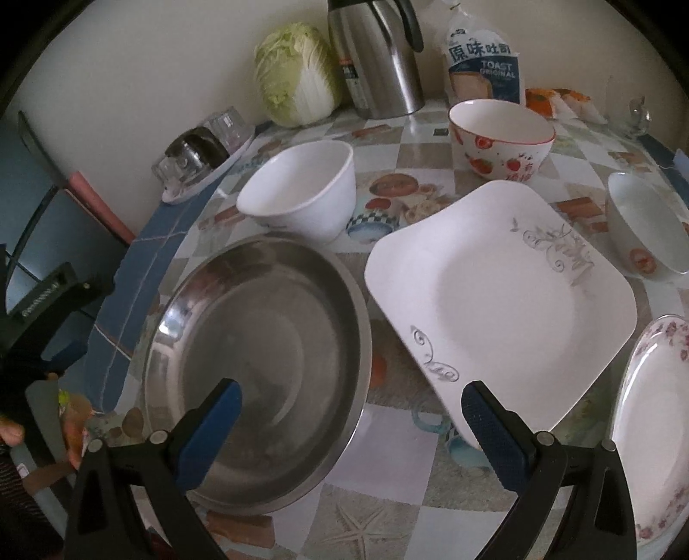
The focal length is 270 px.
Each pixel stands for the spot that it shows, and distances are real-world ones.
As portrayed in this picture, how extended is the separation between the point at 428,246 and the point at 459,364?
0.295 ft

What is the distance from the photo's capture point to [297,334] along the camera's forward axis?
209 mm

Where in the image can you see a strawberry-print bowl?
(500,138)

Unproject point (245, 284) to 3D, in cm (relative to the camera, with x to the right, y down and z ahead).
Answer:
(-10.6, -1.9, 25.4)

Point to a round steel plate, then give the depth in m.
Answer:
(259, 366), 0.206 m

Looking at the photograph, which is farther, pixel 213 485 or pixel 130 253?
pixel 130 253

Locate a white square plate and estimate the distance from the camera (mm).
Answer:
[504, 297], 167 mm

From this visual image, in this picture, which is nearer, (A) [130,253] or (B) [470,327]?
(B) [470,327]

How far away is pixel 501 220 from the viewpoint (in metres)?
0.186

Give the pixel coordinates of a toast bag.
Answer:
(482, 65)

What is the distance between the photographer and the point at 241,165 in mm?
416

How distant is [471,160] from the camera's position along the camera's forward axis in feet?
0.709

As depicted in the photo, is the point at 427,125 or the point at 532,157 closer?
the point at 532,157

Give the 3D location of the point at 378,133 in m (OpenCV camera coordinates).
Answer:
(0.043, -0.249, 0.328)

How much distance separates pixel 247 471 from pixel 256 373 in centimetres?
8.2

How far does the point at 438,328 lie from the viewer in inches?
6.72

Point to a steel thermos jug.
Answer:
(379,56)

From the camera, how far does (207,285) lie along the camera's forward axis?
251 millimetres

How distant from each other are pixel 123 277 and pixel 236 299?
39.0cm

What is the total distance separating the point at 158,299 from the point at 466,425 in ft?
1.277

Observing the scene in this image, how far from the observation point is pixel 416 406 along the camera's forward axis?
0.519ft

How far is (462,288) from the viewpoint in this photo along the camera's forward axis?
0.591 ft

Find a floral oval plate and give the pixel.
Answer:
(655, 435)
